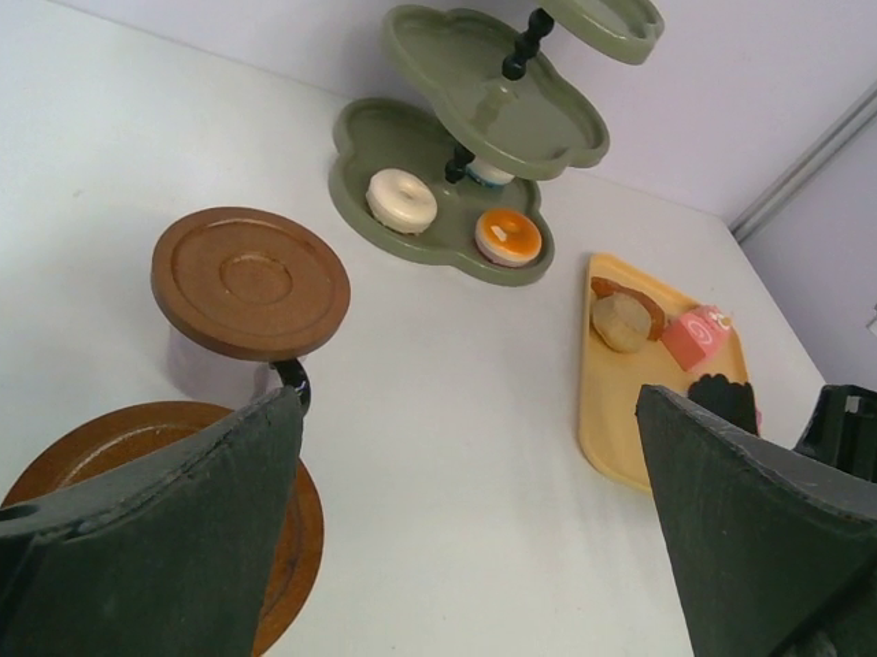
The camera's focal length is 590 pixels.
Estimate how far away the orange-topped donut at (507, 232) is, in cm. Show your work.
Real span: about 7.1 cm
Opposite edges: (475, 227), (540, 248)
Span in pixels = sqrt((540 - 475)^2 + (248 - 227)^2) = 68 px
Depth = focal length * real span / span in pixels = 590 * 7.1 / 68 = 61.6 cm
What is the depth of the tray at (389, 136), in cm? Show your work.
Real span: about 26.4 cm
Opposite edges: (335, 135), (544, 273)
Span in pixels = sqrt((544 - 335)^2 + (273 - 135)^2) = 250 px
Depth = focal length * real span / span in pixels = 590 * 26.4 / 250 = 62.3 cm
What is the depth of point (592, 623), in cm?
41.1
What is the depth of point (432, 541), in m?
0.40
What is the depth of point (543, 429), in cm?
50.5
